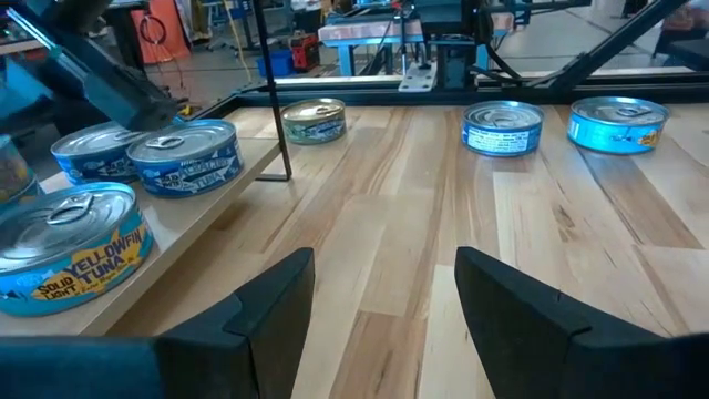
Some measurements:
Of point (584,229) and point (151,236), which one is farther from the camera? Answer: It would be point (584,229).
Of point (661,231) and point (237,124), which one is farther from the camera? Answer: It would be point (237,124).
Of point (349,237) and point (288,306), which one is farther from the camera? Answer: It would be point (349,237).
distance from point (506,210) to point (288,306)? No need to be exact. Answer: Roughly 27 centimetres.
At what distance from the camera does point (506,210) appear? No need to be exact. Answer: About 30 centimetres.
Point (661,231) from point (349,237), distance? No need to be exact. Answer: Somewhere around 23 centimetres.
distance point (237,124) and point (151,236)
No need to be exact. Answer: roughly 36 centimetres
